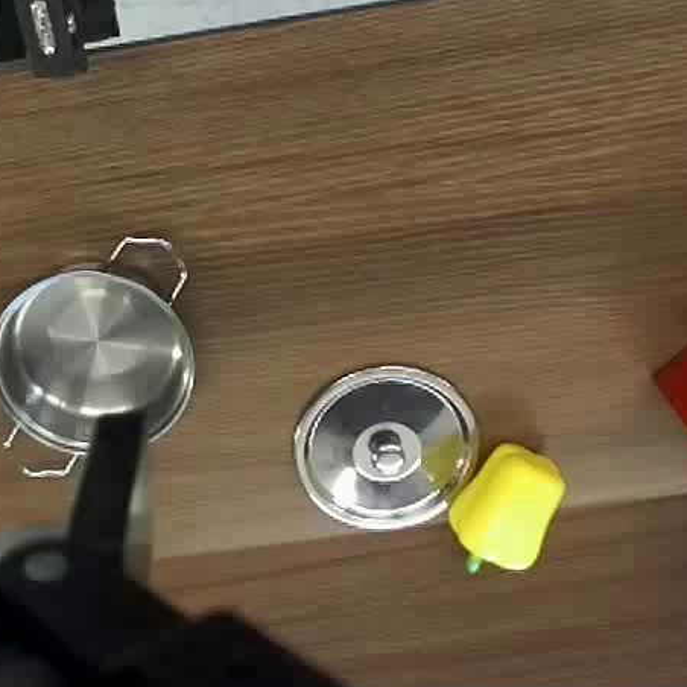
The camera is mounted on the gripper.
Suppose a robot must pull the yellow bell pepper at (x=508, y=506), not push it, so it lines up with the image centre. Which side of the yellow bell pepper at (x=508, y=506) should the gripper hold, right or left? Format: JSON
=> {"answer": "left"}
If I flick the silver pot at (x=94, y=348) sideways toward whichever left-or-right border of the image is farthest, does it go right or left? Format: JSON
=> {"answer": "right"}
